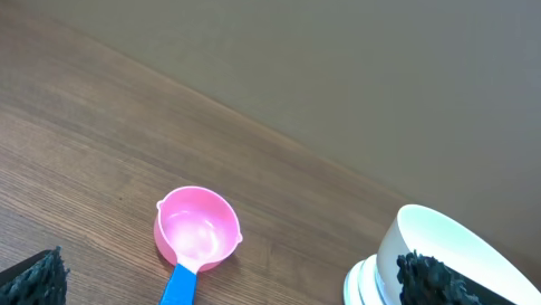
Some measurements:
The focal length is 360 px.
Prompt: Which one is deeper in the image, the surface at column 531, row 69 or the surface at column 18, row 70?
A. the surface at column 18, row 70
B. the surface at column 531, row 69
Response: B

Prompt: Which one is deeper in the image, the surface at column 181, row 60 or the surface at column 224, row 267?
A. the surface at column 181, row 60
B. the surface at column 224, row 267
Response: A

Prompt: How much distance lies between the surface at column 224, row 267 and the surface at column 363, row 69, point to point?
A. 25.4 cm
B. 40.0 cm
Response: B

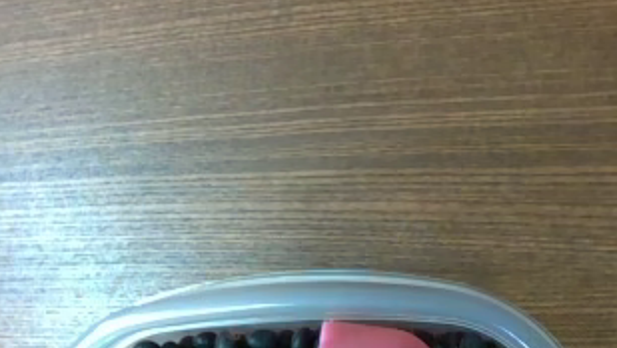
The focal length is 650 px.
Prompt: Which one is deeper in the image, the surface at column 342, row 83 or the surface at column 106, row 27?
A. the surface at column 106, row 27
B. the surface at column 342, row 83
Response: A

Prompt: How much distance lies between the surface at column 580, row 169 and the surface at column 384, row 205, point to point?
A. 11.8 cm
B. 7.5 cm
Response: B

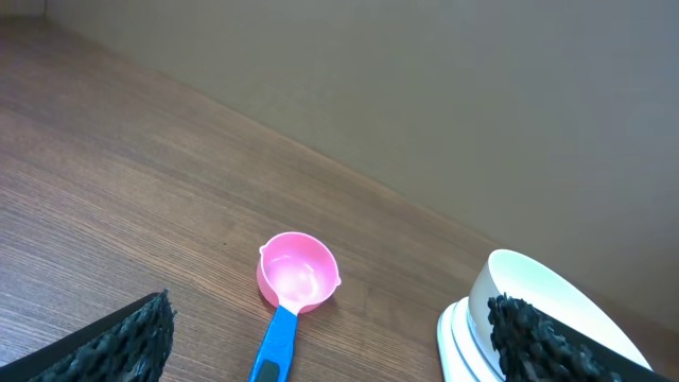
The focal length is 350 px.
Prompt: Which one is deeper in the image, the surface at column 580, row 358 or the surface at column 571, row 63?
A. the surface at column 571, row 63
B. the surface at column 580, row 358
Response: A

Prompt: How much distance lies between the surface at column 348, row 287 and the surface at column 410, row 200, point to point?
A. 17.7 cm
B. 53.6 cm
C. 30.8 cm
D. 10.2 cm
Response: C

